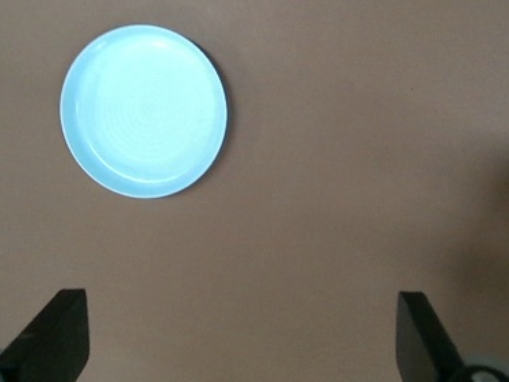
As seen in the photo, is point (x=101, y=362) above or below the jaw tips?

below

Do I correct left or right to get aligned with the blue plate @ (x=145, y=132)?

left

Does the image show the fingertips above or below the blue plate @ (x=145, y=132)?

below

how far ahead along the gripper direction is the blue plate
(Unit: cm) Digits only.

41

